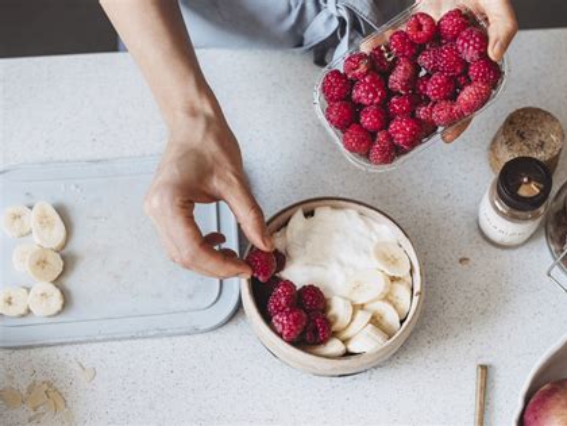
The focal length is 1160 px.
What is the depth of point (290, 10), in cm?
101.0
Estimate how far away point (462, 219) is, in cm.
96.4
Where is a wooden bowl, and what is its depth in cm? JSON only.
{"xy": [344, 360], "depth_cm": 85.4}
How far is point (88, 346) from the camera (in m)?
0.914
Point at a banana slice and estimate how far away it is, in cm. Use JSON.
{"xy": [47, 226], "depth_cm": 93.2}
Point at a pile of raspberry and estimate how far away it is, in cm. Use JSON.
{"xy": [411, 85], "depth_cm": 88.7}
